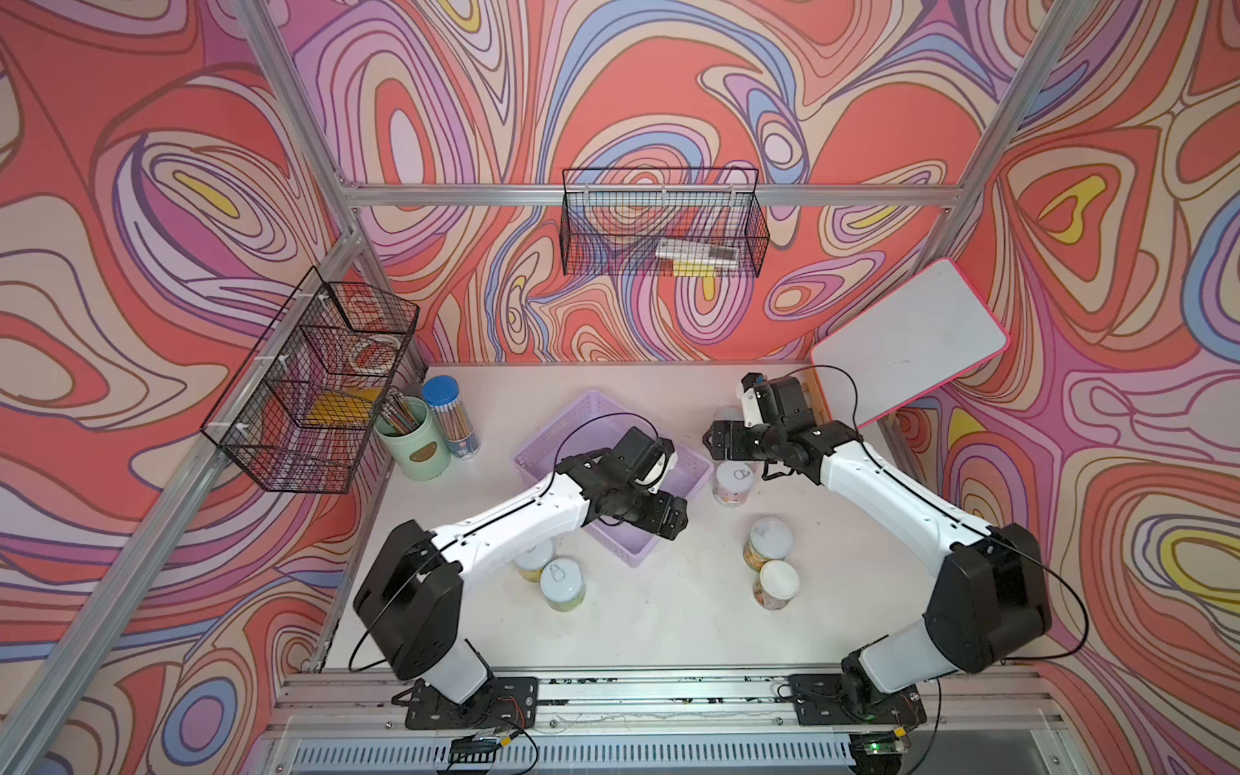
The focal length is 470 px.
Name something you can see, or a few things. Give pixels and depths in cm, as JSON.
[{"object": "blue lid pencil tube", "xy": [442, 394], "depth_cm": 90.6}, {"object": "green pencil cup", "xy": [407, 429], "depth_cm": 93.9}]
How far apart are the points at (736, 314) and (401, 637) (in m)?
0.974
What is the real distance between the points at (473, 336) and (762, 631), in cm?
92.9
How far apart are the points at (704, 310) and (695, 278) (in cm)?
9.5
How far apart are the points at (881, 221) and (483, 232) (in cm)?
82.7
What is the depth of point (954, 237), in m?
0.957
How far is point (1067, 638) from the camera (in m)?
0.721
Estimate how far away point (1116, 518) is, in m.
0.645
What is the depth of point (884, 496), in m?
0.527
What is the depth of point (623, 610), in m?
0.849
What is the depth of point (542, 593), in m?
0.808
